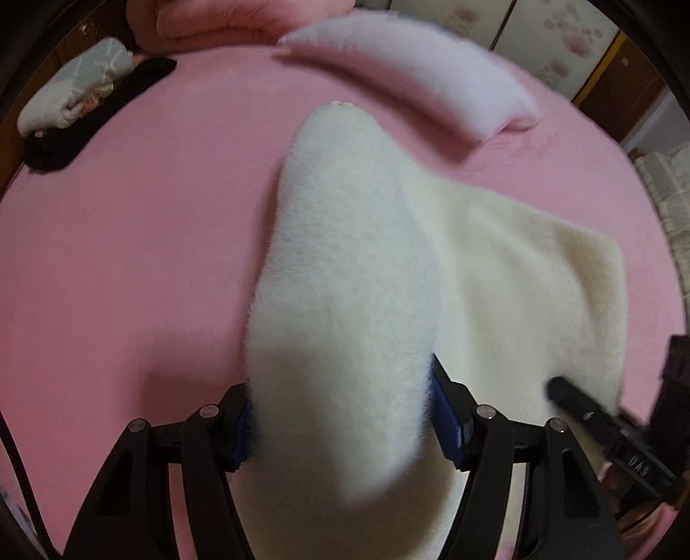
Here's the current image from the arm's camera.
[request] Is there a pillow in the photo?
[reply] Yes, there is.
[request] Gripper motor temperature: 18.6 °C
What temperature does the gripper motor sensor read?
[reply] 18.6 °C
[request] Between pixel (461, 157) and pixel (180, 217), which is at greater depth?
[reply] Pixel (461, 157)
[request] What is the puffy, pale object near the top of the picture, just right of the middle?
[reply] It is a pale pink pillow.
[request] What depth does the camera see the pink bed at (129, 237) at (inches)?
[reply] Around 6.1 inches
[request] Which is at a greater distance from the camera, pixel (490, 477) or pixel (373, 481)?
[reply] Pixel (373, 481)
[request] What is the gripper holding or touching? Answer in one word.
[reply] Cloth
